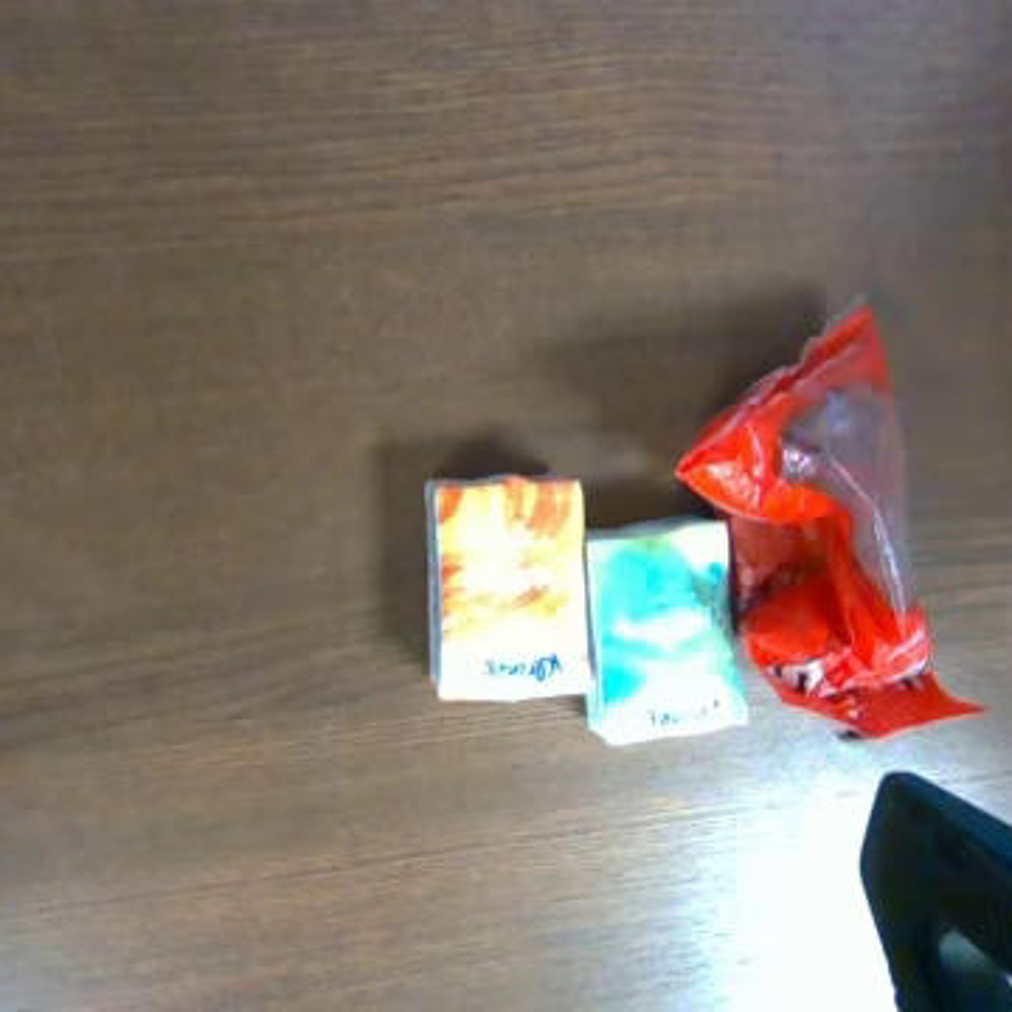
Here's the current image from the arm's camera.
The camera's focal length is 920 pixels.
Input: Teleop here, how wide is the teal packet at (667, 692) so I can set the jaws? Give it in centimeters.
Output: Around 4.8 centimeters, I'd say.
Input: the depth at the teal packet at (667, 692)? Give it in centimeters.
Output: Estimated at 31.7 centimeters.
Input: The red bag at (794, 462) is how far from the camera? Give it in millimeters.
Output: That's 321 millimeters.
